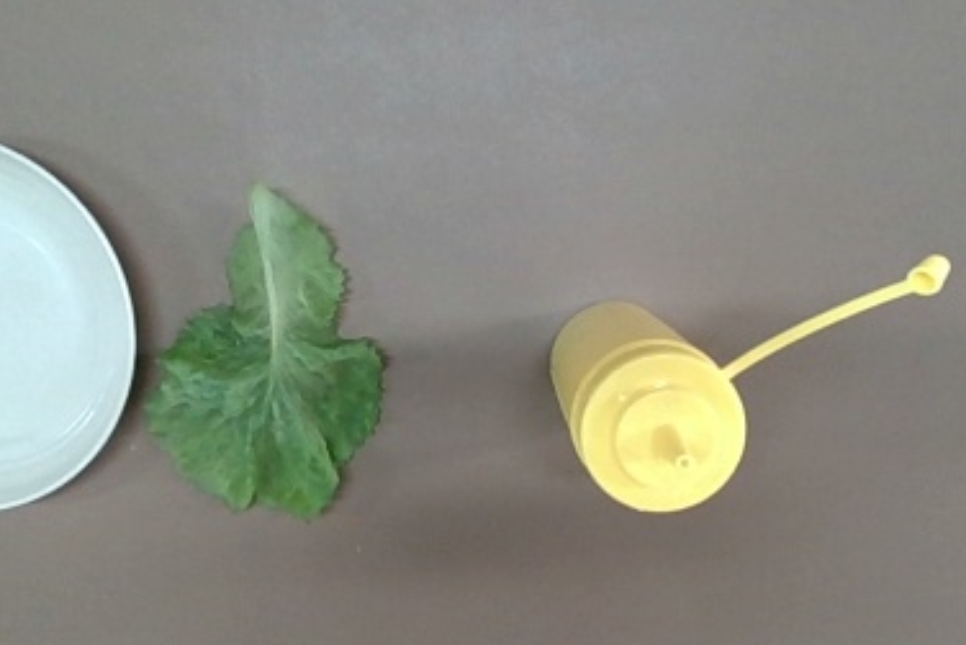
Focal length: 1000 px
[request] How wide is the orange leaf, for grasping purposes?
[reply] I can't answer that: there isn't an orange leaf in the photo.
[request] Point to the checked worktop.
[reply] I'd need a view that shows the checked worktop, and this one doesn't.
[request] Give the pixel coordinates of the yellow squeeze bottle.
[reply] (648, 407)
